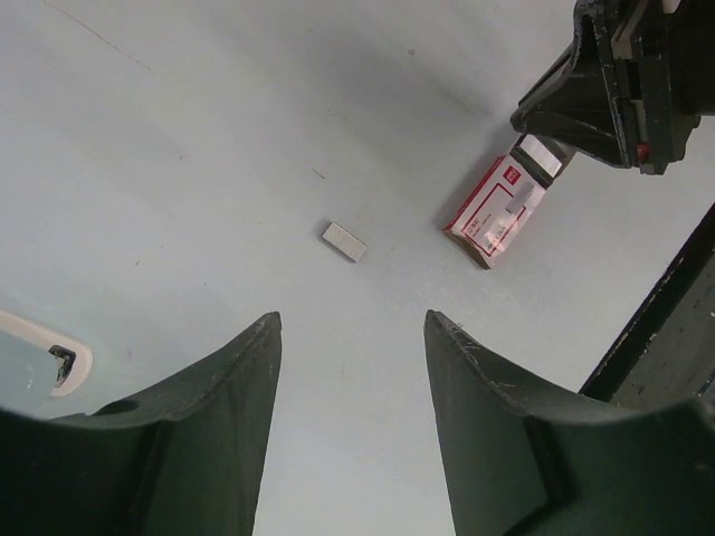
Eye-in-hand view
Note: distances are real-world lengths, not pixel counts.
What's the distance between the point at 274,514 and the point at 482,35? 34.5 cm
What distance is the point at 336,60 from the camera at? 27.8 cm
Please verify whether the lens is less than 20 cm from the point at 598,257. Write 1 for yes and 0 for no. 0
